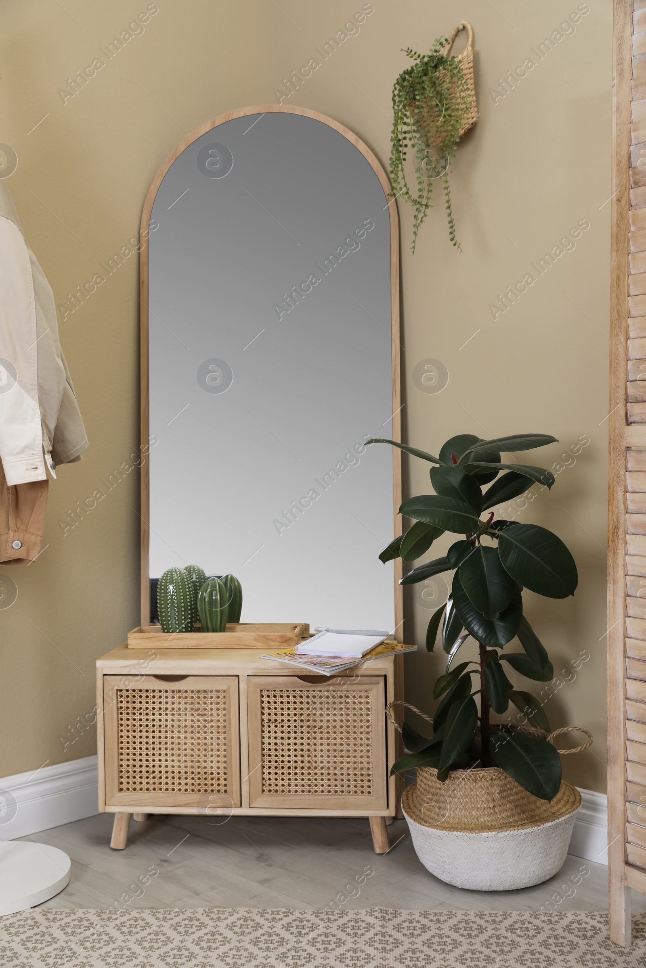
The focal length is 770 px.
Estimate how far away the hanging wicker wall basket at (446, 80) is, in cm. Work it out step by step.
Edge pixels: (466, 21), (432, 147)
Actual size: about 37.2 cm
Apparent size = sqrt((466 - 432)^2 + (147 - 21)^2) = 131 px
Distance from the camera = focal length * actual size / apparent size = 770 * 37.2 / 131 = 218.7 cm
